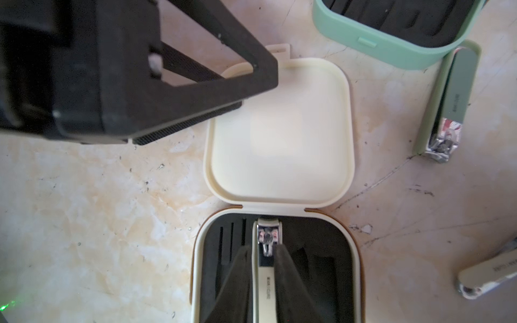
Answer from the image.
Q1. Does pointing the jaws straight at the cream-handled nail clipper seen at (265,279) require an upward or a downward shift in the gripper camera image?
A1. Head down to aim at the cream-handled nail clipper seen at (265,279).

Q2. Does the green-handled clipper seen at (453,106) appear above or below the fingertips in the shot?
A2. In the shot, the green-handled clipper seen at (453,106) is above the fingertips.

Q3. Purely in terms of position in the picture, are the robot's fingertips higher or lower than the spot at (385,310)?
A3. The robot's fingertips are higher in the picture.

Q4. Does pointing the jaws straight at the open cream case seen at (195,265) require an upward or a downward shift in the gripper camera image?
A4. Head down to aim at the open cream case seen at (195,265).

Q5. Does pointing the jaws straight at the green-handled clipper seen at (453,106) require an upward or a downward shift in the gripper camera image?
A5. Head up to aim at the green-handled clipper seen at (453,106).

